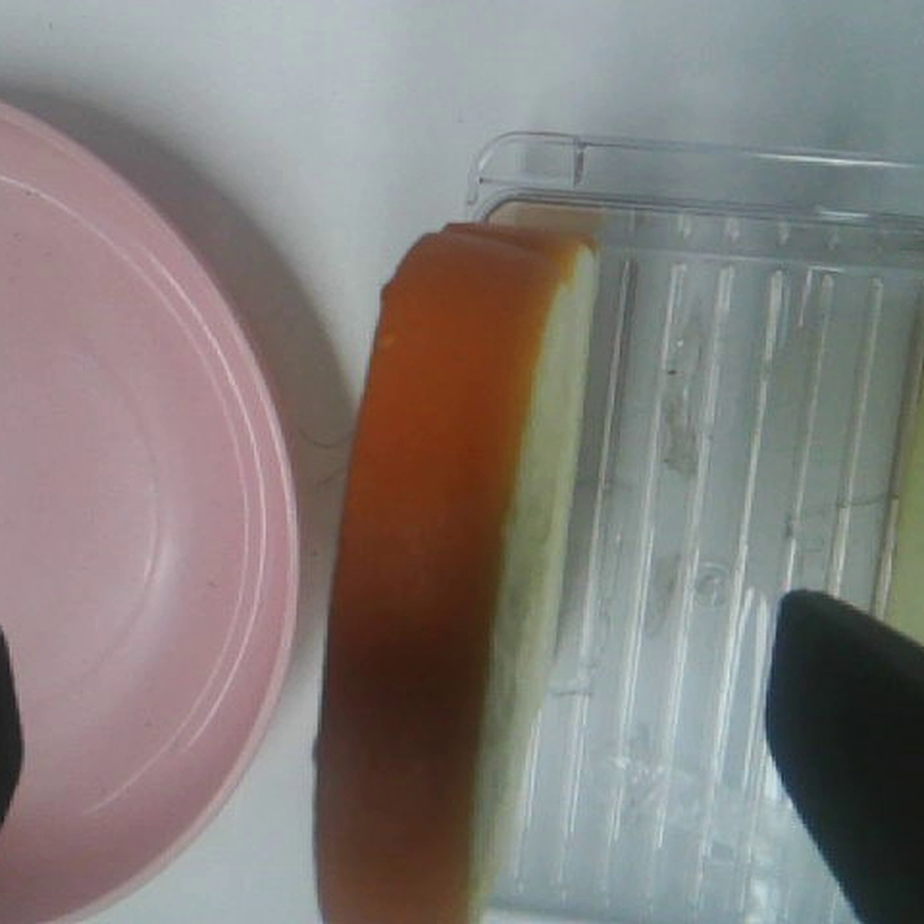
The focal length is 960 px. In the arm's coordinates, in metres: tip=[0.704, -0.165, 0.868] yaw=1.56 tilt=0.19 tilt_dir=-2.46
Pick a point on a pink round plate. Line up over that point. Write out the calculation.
Pink round plate: at (18, 422)
Where the gripper would land: (376, 678)
Offset right in the picture ≈ -0.105 m
Offset up in the picture ≈ 0.003 m
Picture right, in the arm's axes = (cos(yaw), sin(yaw)) = (cos(1.56), sin(1.56)) = (0.011, 1.000)
Picture up, in the arm's axes = (-sin(yaw), cos(yaw)) = (-1.000, 0.011)
Move = offset right · picture right + offset up · picture up = -0.105 · (0.011, 1.000) + 0.003 · (-1.000, 0.011) = (-0.004, -0.105) m
Target = tip + move = (0.704, -0.165) + (-0.004, -0.105) = (0.700, -0.270) m
Distance to move = √((-0.004)² + (-0.105)²) = 0.105 m
Lined up before moving (within 0.02 m)? 0.105 ≥ 0.02, so no
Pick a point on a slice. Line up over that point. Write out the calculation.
Slice: at (462, 470)
Where the gripper would land: (376, 678)
Offset right in the picture ≈ 0.010 m
Offset up in the picture ≈ 0.030 m
Picture right, in the arm's axes = (cos(yaw), sin(yaw)) = (cos(1.56), sin(1.56)) = (0.011, 1.000)
Picture up, in the arm's axes = (-sin(yaw), cos(yaw)) = (-1.000, 0.011)
Move = offset right · picture right + offset up · picture up = 0.010 · (0.011, 1.000) + 0.030 · (-1.000, 0.011) = (-0.030, 0.010) m
Target = tip + move = (0.704, -0.165) + (-0.030, 0.010) = (0.674, -0.155) m
Distance to move = √((-0.030)² + 0.010²) = 0.032 m
Lined up before moving (within 0.02 m)? 0.032 ≥ 0.02, so no
